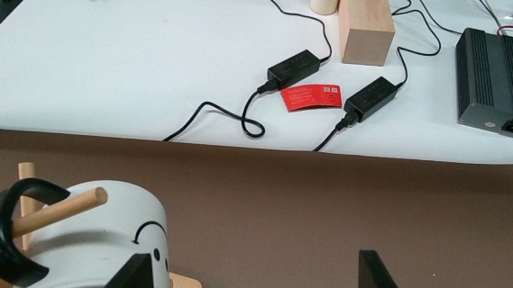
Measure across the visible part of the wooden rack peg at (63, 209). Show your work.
True size ≈ 5.4 cm
Edge pixels: (12, 229), (105, 193)
Size in the image = √((105 - 12)² + (229 - 193)²) = 100 px
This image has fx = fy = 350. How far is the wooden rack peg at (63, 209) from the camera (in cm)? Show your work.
Distance from the camera = focal length · true size / size in the image = 350 · 5.4 / 100 = 18.9 cm
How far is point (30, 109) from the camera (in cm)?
64.6
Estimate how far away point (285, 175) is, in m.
0.577
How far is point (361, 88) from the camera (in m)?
0.683
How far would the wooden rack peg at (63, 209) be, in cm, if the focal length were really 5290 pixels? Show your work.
Distance from the camera = focal length · true size / size in the image = 5290 · 5.4 / 100 = 285.7 cm
